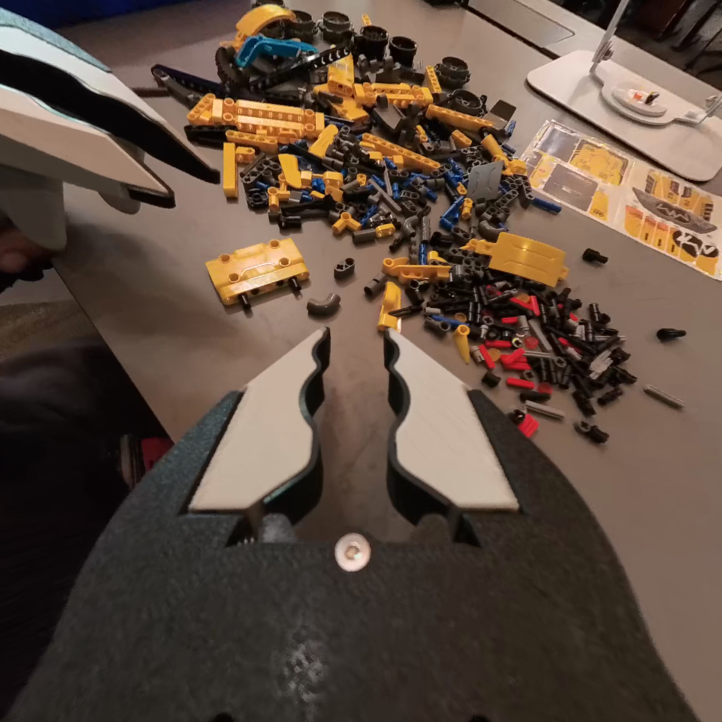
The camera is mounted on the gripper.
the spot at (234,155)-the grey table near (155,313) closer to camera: The grey table near (155,313)
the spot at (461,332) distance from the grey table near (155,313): 18.2 cm
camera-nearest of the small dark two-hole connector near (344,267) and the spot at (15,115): The spot at (15,115)
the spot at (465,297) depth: 20.3 cm
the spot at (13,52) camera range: 11.6 cm
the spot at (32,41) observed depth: 12.7 cm
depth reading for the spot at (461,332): 19.0 cm
